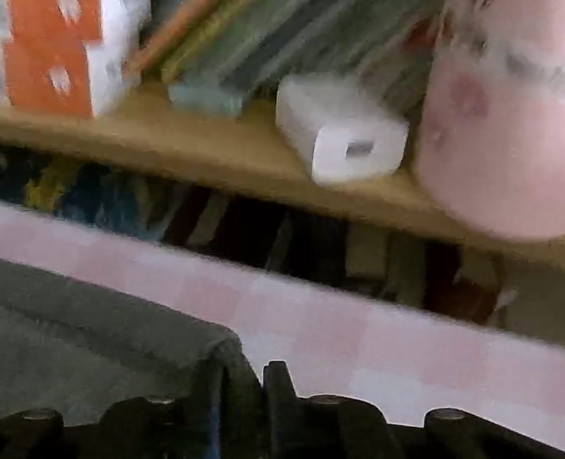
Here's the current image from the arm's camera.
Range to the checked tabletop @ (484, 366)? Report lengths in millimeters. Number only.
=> 210
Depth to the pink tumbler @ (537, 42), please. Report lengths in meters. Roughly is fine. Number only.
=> 0.17
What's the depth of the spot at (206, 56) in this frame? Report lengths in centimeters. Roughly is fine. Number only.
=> 28
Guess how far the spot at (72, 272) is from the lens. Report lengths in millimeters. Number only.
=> 233
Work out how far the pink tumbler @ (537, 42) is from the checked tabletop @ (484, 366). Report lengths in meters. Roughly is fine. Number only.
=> 0.12
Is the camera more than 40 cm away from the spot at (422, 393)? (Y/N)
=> N
